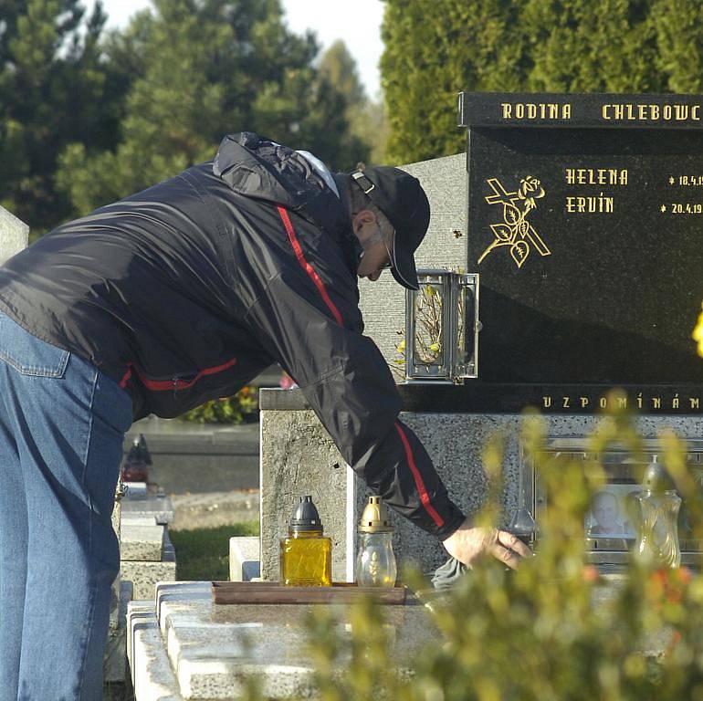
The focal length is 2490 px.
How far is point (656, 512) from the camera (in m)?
7.398
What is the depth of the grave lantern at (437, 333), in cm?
805.5
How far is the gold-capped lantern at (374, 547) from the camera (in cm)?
628.5
